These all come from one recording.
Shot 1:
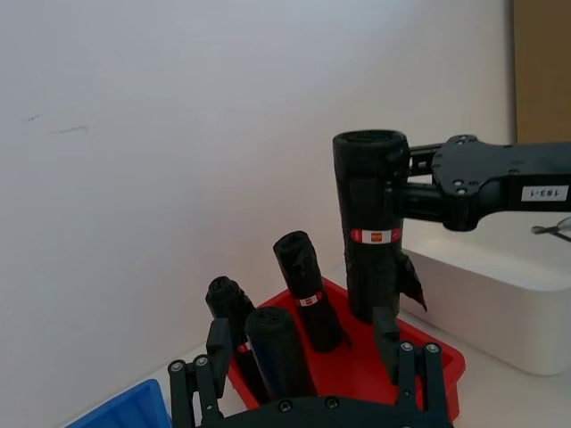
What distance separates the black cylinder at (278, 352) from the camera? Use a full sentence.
The black cylinder at (278, 352) has a depth from the camera of 0.277 m.

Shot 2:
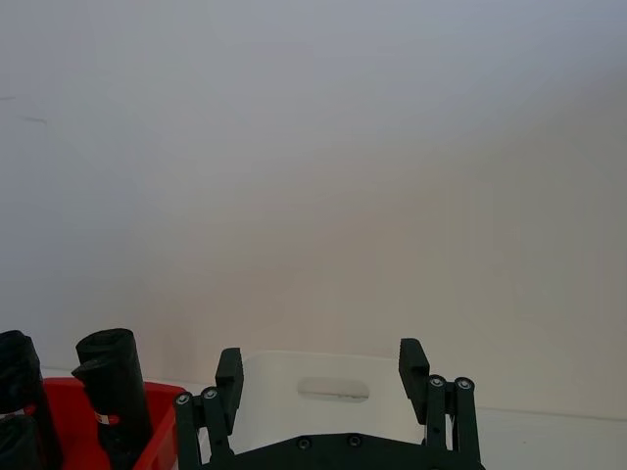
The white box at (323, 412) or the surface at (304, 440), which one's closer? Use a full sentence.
Checking the surface at (304, 440) against the white box at (323, 412), the one with less depth is the surface at (304, 440).

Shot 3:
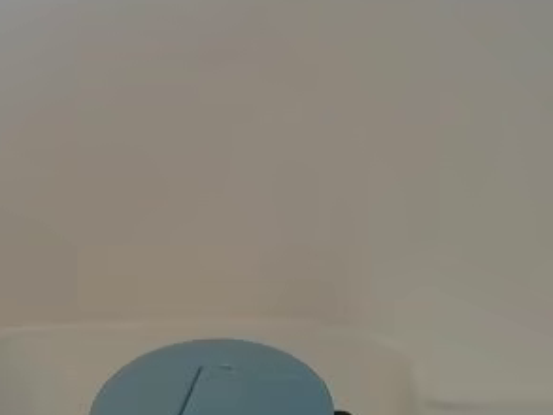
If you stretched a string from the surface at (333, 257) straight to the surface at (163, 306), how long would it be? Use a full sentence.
The estimated distance from the surface at (163, 306) to the surface at (333, 257) is 0.101 m.

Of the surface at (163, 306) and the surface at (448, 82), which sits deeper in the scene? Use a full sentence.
Measured from the camera, the farther of the surface at (163, 306) and the surface at (448, 82) is the surface at (163, 306).

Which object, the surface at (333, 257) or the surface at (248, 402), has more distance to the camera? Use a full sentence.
Between the surface at (333, 257) and the surface at (248, 402), the one lying at greater depth is the surface at (333, 257).

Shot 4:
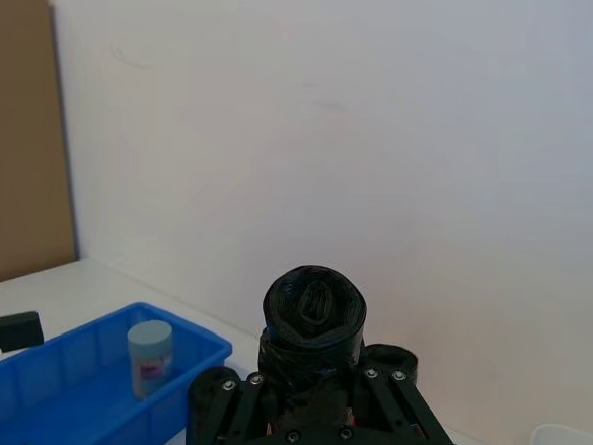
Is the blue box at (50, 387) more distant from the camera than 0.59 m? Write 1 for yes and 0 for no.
0

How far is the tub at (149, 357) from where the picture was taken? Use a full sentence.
The estimated depth of the tub at (149, 357) from the camera is 0.451 m.

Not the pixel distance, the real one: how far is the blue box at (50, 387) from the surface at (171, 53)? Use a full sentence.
The blue box at (50, 387) and the surface at (171, 53) sit about 0.465 m from each other.

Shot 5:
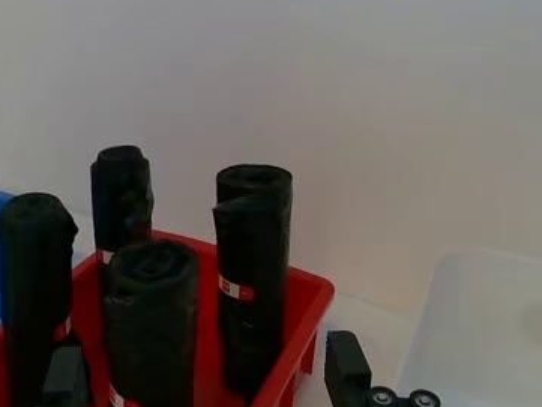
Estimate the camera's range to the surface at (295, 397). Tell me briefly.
The depth of the surface at (295, 397) is 0.436 m.

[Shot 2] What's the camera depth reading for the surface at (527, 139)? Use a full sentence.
The picture puts the surface at (527, 139) at a depth of 0.394 m.

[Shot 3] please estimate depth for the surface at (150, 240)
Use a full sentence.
As far as I can tell, the surface at (150, 240) is 0.404 m from the camera.

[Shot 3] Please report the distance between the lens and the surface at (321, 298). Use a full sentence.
Looking through the camera, the surface at (321, 298) is about 0.422 m away.

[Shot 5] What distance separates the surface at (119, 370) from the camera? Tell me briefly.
The surface at (119, 370) sits 0.272 m from the camera.

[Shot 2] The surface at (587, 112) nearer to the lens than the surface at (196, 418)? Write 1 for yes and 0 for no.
0

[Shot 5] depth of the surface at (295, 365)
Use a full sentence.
In camera coordinates, the surface at (295, 365) has a depth of 0.358 m.

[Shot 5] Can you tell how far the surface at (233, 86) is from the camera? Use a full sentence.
The estimated depth of the surface at (233, 86) from the camera is 0.515 m.

